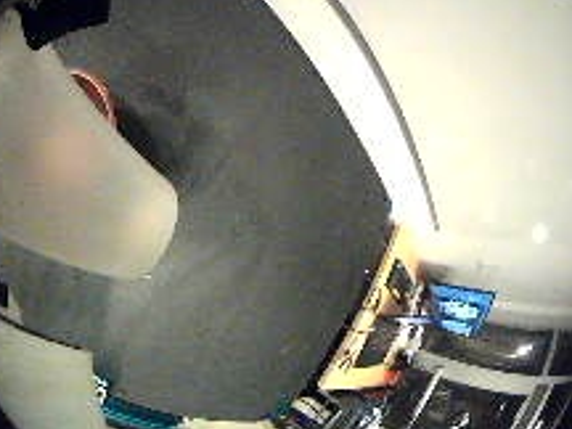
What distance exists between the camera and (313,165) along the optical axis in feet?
1.56

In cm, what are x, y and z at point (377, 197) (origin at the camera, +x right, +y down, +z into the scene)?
(31.9, -5.6, 66.2)

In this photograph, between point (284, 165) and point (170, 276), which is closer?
point (170, 276)

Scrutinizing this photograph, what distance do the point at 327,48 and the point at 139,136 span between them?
19.45 inches

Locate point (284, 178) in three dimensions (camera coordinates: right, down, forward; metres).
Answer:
(-0.003, -0.077, 0.429)

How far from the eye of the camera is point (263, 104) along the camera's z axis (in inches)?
15.26

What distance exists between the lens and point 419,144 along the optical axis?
0.49 metres

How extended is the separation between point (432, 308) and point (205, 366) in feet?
4.76

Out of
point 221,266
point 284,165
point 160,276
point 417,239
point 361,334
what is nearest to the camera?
point 160,276

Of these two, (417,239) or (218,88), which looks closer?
(218,88)

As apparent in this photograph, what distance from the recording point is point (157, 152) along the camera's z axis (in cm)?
28.3

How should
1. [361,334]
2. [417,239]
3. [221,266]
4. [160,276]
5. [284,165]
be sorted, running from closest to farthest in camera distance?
[160,276] < [221,266] < [284,165] < [361,334] < [417,239]

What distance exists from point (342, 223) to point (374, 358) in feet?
2.44

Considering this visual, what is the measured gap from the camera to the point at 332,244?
0.53 metres

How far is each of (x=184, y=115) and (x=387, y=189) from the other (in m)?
0.71

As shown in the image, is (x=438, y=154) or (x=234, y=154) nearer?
(x=234, y=154)

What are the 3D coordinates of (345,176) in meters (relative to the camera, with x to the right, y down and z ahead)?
(0.170, -0.108, 0.549)

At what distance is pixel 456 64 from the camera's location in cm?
26.4

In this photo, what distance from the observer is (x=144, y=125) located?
26.5 centimetres

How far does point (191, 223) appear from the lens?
32.7 cm

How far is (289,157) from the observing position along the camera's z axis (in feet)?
1.43

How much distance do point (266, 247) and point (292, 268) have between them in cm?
9.1

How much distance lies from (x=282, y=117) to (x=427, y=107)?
0.38 m
